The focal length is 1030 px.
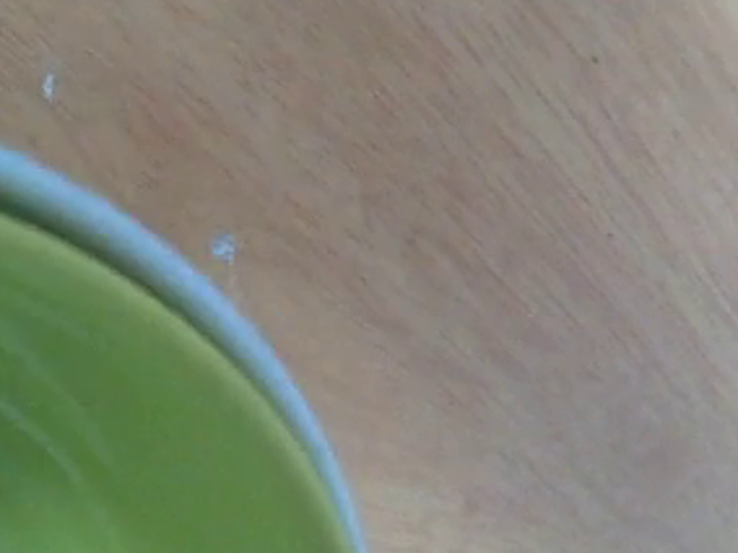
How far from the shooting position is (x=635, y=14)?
184 mm

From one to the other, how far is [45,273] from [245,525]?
4.1 centimetres

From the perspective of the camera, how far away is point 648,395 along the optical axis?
0.672 feet

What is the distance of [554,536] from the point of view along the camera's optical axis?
20.0 cm

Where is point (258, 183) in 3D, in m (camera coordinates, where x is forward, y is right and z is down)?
(0.154, -0.017, -0.014)

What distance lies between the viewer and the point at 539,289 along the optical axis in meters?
0.185

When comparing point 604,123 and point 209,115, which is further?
point 604,123

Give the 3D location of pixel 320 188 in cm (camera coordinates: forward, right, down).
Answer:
(16.0, -0.7, -1.3)

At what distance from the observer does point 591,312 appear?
0.193 meters

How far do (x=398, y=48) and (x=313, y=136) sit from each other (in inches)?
0.78

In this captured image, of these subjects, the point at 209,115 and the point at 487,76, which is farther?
the point at 487,76

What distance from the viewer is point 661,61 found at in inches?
7.45

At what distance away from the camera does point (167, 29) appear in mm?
143

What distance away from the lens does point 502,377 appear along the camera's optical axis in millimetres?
185

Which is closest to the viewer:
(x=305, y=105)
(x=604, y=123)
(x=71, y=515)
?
(x=71, y=515)

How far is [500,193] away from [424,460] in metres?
0.049

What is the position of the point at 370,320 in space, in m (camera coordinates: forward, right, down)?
(0.169, 0.000, 0.007)

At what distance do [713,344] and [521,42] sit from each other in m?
0.079

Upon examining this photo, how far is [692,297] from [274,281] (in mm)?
92

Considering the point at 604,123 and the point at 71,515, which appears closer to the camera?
the point at 71,515

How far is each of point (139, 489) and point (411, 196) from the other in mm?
66

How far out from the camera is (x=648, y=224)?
0.642 feet

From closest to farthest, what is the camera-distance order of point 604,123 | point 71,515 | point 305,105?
point 71,515 < point 305,105 < point 604,123
